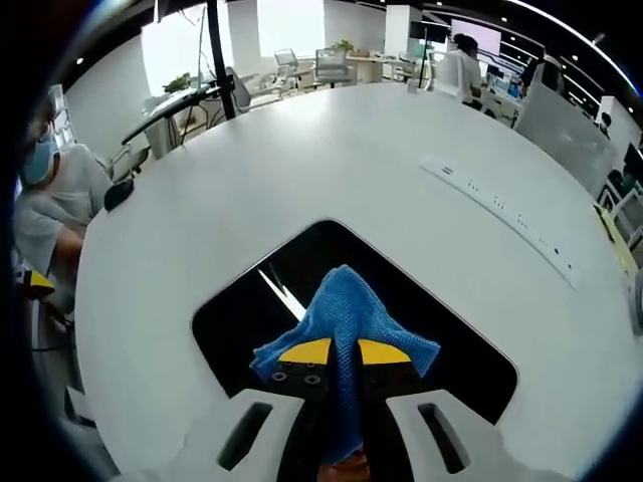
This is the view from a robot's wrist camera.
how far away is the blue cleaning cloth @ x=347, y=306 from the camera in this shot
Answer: about 5.0 inches
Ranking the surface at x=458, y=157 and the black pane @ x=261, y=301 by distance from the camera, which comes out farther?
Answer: the surface at x=458, y=157
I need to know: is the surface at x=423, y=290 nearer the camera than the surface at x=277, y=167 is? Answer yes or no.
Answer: yes
